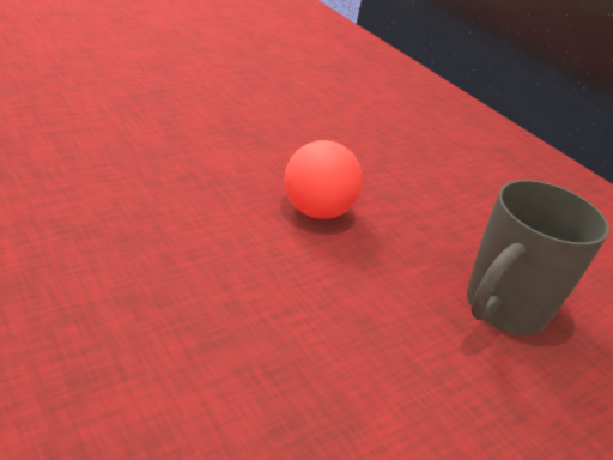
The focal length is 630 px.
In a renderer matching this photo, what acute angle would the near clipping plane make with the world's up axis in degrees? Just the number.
36
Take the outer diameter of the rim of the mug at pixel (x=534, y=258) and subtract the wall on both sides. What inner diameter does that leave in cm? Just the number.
7.4
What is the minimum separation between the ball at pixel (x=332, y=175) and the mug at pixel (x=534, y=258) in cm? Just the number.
10.8
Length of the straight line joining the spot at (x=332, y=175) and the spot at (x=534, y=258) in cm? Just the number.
16.8
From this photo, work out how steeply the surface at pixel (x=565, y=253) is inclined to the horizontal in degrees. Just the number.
89
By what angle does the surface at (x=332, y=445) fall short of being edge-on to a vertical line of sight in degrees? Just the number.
90
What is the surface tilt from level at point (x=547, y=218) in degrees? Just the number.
88
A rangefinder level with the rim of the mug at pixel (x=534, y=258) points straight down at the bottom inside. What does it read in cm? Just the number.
8.6
